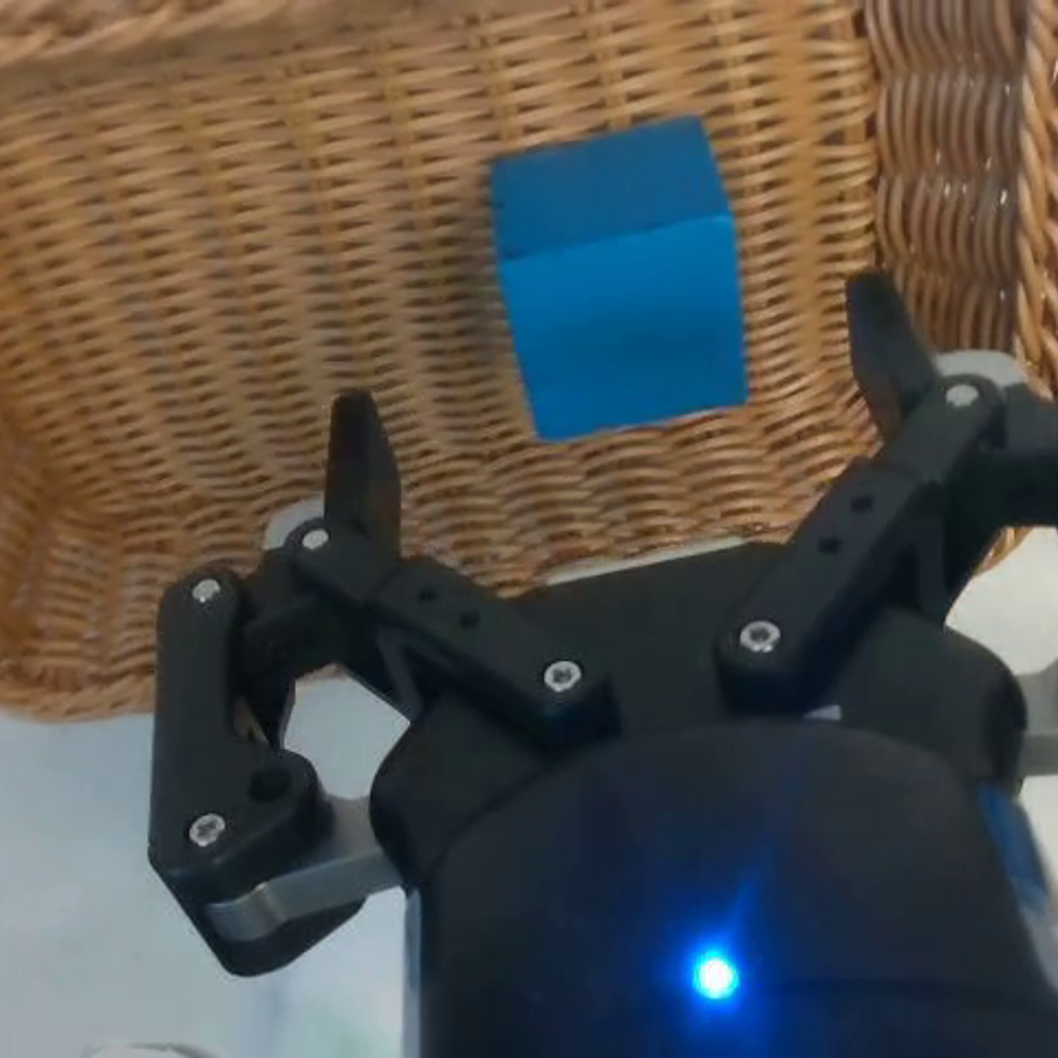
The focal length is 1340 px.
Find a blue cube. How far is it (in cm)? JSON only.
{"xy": [616, 274], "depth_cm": 28.6}
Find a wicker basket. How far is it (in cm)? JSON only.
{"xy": [47, 329], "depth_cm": 35.4}
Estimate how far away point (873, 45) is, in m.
0.31
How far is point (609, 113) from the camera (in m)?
0.32
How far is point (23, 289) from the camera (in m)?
0.35
